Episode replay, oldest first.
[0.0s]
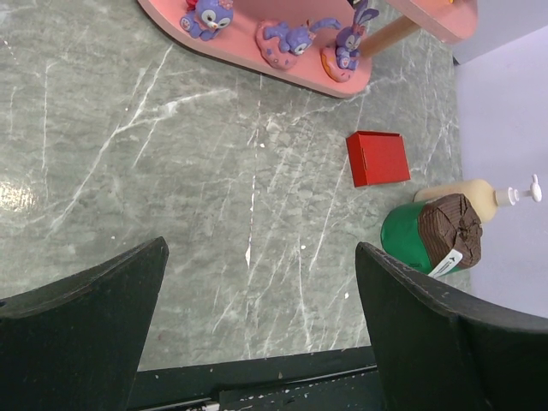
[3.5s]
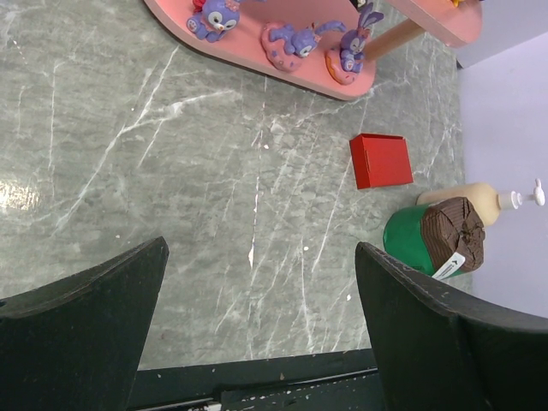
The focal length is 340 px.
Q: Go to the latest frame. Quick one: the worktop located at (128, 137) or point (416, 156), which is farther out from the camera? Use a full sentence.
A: Between point (416, 156) and the worktop located at (128, 137), the more distant from the lens is point (416, 156).
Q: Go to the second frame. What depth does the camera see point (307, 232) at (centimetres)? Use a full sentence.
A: Point (307, 232) sits 45.2 centimeters from the camera.
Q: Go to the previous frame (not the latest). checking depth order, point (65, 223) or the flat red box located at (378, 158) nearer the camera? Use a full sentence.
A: Of point (65, 223) and the flat red box located at (378, 158), the shallower in depth is point (65, 223).
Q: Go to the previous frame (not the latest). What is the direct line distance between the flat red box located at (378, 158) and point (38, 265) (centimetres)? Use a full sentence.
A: The vector from the flat red box located at (378, 158) to point (38, 265) has a length of 46.5 centimeters.
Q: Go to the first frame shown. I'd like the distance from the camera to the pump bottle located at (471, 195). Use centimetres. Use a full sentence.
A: In camera coordinates, the pump bottle located at (471, 195) has a depth of 54.5 centimeters.
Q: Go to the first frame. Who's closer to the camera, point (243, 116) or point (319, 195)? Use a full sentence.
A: Between point (243, 116) and point (319, 195), the one more in the foreground is point (243, 116).
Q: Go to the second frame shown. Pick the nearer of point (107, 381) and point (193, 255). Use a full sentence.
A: Between point (107, 381) and point (193, 255), the lens is nearest to point (107, 381).
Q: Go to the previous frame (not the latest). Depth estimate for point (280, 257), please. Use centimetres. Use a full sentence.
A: From the lens, point (280, 257) is about 41.9 centimeters away.
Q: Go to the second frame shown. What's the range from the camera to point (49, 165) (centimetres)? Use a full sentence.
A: Looking through the camera, point (49, 165) is about 28.0 centimeters away.
